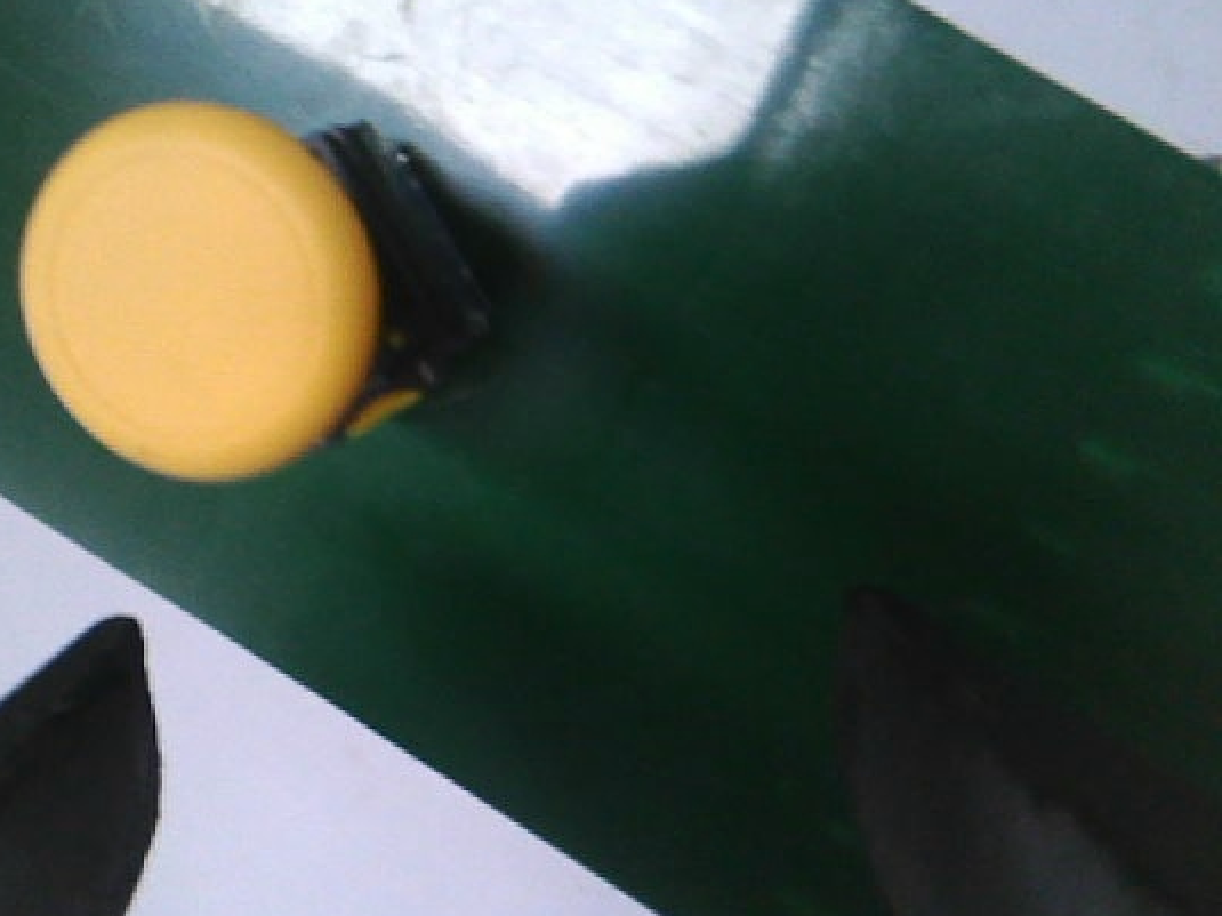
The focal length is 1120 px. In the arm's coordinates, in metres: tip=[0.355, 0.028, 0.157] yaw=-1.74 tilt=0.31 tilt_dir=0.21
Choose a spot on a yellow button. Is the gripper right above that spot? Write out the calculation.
Yellow button: at (199, 279)
Going straight down, the gripper lands at: (560, 544)
Error right in the picture ≈ -0.031 m
Error up in the picture ≈ 0.043 m
Picture right, in the arm's axes = (cos(yaw), sin(yaw)) = (cos(-1.74), sin(-1.74)) = (-0.168, -0.986)
Picture up, in the arm's axes = (-sin(yaw), cos(yaw)) = (0.986, -0.168)
Move = error right × picture right + error up × picture up = -0.031 × (-0.168, -0.986) + 0.043 × (0.986, -0.168) = (0.048, 0.023) m
New position = tip + move = (0.355, 0.028) + (0.048, 0.023) = (0.403, 0.051) m
Length of the move = √(0.048² + 0.023²) = 0.053 m
Lined up (within 0.02 m)? 0.053 ≥ 0.02, so no
